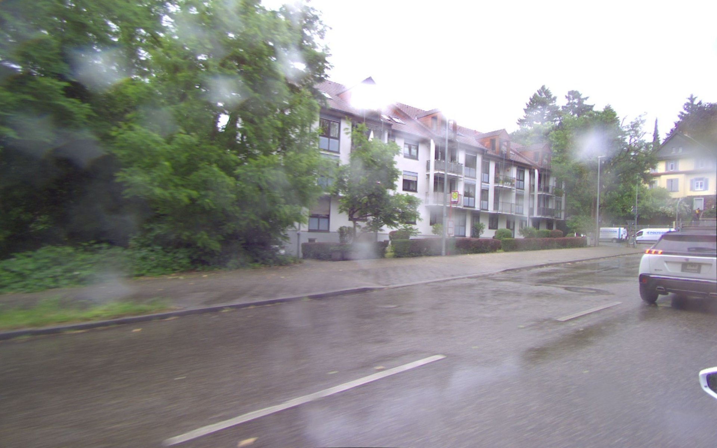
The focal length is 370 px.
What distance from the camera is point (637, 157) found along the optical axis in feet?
128

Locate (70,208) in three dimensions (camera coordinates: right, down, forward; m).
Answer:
(-11.38, -0.68, 14.36)

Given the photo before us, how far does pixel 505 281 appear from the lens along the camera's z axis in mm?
10295

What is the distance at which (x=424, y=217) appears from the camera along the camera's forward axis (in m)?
32.8

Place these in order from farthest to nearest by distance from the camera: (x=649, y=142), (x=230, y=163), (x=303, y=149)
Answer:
(x=649, y=142) > (x=303, y=149) > (x=230, y=163)

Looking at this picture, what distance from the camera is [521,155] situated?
148 ft

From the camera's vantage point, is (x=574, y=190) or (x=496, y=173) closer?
(x=496, y=173)

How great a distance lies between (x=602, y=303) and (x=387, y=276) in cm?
517

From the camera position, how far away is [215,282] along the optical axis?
814 centimetres

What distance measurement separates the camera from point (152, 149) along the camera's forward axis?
9741 millimetres

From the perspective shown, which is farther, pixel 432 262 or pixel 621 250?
pixel 432 262

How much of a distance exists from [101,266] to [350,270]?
6.65 metres

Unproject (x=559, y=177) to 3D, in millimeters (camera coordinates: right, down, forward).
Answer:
(23286, -5537, 43101)

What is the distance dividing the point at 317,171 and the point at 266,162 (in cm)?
200

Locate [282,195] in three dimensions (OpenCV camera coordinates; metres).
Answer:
(-2.53, -0.98, 11.76)

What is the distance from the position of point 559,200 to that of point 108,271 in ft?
163

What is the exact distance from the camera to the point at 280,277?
29.8ft

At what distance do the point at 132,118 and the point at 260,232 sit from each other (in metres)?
5.39

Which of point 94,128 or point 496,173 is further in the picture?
point 496,173

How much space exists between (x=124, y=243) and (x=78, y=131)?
10.7 feet

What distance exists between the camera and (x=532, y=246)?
1067 inches

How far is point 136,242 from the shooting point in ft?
36.9

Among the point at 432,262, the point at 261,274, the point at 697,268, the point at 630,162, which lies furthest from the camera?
the point at 630,162
